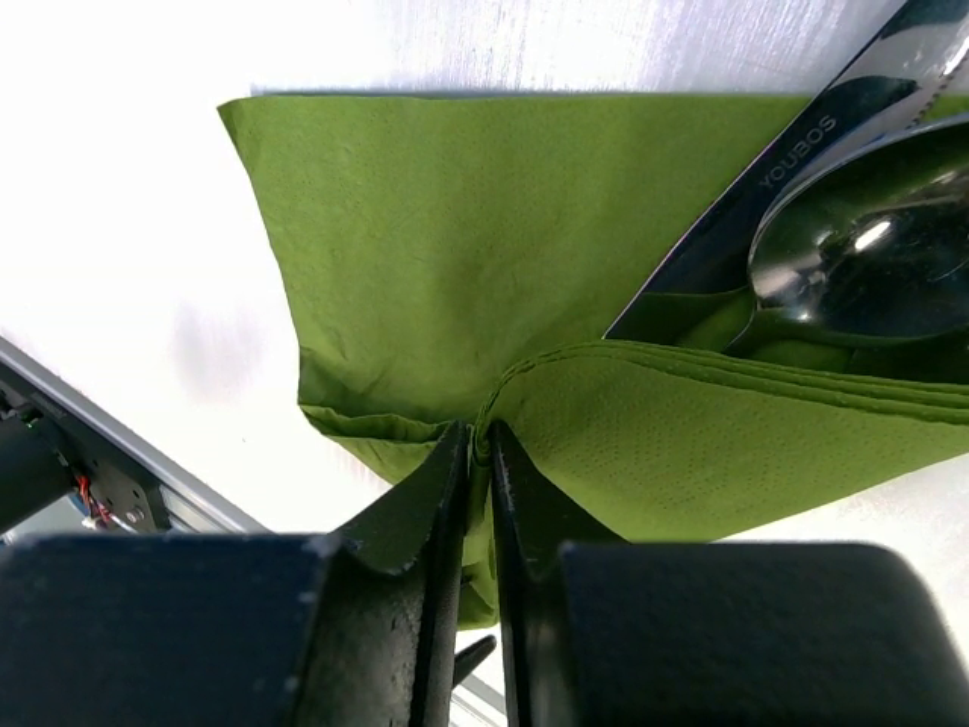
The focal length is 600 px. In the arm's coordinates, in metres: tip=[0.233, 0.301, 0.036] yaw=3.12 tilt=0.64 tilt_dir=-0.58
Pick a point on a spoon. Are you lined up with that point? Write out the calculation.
Spoon: pixel (859, 256)
Where the gripper would land if it went straight down: (475, 434)
Gap right in the image ≈ 0.068 m
Gap up in the image ≈ 0.059 m
Image right, in the arm's axes = (cos(yaw), sin(yaw)) = (cos(3.12), sin(3.12)) = (-1.000, 0.022)
Image up, in the arm's axes = (-sin(yaw), cos(yaw)) = (-0.022, -1.000)
Move = gap right × image right + gap up × image up = 0.068 × (-1.000, 0.022) + 0.059 × (-0.022, -1.000) = (-0.069, -0.058) m
Goal = tip + move = (0.233, 0.301) + (-0.069, -0.058) = (0.164, 0.243) m
Length of the move = √((-0.069)² + (-0.058)²) = 0.090 m
Lined up (within 0.02 m)? 0.090 ≥ 0.02, so no
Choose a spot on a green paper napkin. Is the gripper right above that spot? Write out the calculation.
Green paper napkin: pixel (462, 243)
Where the gripper would land if it went straight down: (475, 434)
Gap right in the image ≈ -0.014 m
Gap up in the image ≈ 0.043 m
Image right, in the arm's axes = (cos(yaw), sin(yaw)) = (cos(3.12), sin(3.12)) = (-1.000, 0.022)
Image up, in the arm's axes = (-sin(yaw), cos(yaw)) = (-0.022, -1.000)
Move = gap right × image right + gap up × image up = -0.014 × (-1.000, 0.022) + 0.043 × (-0.022, -1.000) = (0.013, -0.043) m
Goal = tip + move = (0.233, 0.301) + (0.013, -0.043) = (0.246, 0.258) m
Length of the move = √(0.013² + (-0.043)²) = 0.045 m
Lined up (within 0.02 m)? 0.045 ≥ 0.02, so no
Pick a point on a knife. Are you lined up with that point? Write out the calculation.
Knife: pixel (894, 82)
Where the gripper would land if it went straight down: (475, 434)
Gap right in the image ≈ 0.064 m
Gap up in the image ≈ 0.084 m
Image right, in the arm's axes = (cos(yaw), sin(yaw)) = (cos(3.12), sin(3.12)) = (-1.000, 0.022)
Image up, in the arm's axes = (-sin(yaw), cos(yaw)) = (-0.022, -1.000)
Move = gap right × image right + gap up × image up = 0.064 × (-1.000, 0.022) + 0.084 × (-0.022, -1.000) = (-0.066, -0.083) m
Goal = tip + move = (0.233, 0.301) + (-0.066, -0.083) = (0.167, 0.218) m
Length of the move = √((-0.066)² + (-0.083)²) = 0.106 m
Lined up (within 0.02 m)? 0.106 ≥ 0.02, so no
